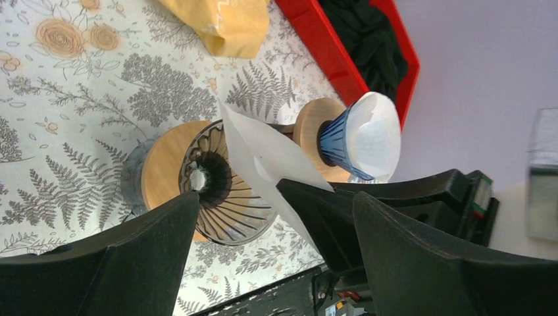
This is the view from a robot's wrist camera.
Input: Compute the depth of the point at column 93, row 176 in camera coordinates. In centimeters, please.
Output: 30.7
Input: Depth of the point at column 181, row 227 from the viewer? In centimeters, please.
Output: 12.3
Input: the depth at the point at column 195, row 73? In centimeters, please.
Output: 39.6
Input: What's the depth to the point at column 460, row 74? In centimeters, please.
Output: 72.1
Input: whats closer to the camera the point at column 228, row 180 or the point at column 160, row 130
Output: point at column 228, row 180
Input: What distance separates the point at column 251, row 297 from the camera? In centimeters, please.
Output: 44.7
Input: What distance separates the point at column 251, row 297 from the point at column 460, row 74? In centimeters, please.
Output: 72.8
